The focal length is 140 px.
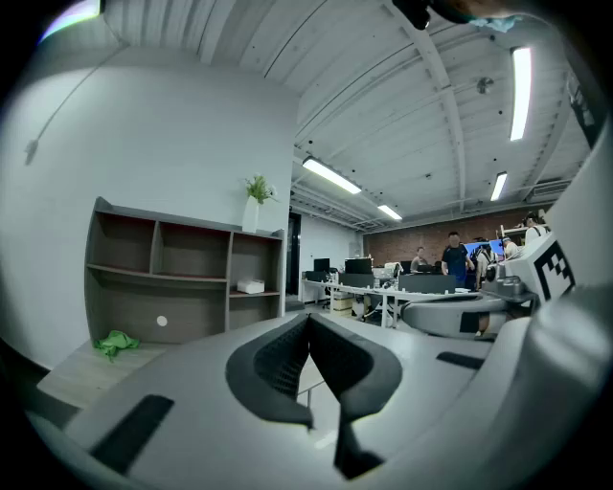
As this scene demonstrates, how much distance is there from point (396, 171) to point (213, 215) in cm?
294.1

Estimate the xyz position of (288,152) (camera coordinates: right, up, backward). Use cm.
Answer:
(-13.2, 70.1, -96.5)

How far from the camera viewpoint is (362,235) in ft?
17.340

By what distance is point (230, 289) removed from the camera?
25.87 inches

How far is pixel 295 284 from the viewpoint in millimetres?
3892

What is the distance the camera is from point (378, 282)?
2.252 m

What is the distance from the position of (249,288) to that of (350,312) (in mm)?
2955

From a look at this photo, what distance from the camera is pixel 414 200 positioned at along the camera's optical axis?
10.366 ft

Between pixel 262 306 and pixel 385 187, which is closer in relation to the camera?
pixel 262 306

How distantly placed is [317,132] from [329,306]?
3.687m

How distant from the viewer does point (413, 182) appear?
246.3cm

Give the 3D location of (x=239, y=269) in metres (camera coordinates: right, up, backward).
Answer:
(-0.342, -0.119, -0.699)

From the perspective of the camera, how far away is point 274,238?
2.297 feet

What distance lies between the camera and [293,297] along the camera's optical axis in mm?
3799

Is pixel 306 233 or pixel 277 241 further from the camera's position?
pixel 306 233

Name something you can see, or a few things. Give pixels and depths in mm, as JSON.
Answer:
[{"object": "pack", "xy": [252, 286], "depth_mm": 614}]

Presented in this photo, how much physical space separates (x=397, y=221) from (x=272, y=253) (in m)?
4.951
